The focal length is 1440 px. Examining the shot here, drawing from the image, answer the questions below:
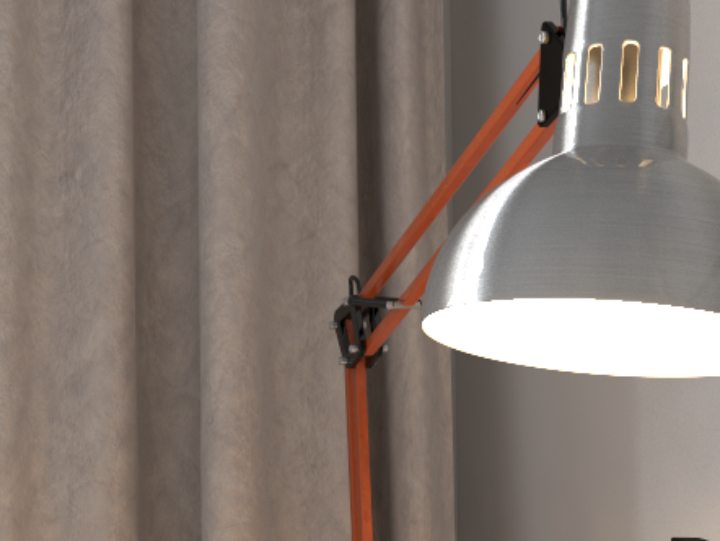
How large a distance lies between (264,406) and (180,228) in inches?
7.2

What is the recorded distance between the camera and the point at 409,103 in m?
1.24

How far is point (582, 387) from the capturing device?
1.16 metres

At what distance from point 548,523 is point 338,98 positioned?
0.40 meters

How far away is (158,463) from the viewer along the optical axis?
1253mm

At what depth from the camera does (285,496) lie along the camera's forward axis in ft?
4.03

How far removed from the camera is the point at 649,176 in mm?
606

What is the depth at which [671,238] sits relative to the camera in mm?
583

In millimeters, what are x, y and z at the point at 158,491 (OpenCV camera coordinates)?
(-176, 194, 1252)

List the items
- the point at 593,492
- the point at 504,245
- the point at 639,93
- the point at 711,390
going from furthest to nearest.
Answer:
the point at 593,492 > the point at 711,390 > the point at 639,93 > the point at 504,245

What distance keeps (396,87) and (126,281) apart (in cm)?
28

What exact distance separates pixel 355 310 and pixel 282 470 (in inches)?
8.6

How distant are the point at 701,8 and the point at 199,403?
0.54m

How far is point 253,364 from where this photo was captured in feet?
3.85

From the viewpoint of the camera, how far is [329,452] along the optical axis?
1228 mm

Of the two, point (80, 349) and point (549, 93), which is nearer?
point (549, 93)

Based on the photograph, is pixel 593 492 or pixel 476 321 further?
pixel 593 492

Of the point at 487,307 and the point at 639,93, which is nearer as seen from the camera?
the point at 639,93

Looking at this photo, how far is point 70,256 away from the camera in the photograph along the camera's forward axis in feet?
3.90

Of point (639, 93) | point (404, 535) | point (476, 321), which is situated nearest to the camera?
point (639, 93)

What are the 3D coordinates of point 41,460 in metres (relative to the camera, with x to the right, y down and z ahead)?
(-0.26, 0.16, 1.17)

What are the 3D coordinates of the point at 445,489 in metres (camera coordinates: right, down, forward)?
(0.07, 0.19, 1.24)

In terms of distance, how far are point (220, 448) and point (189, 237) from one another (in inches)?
8.3
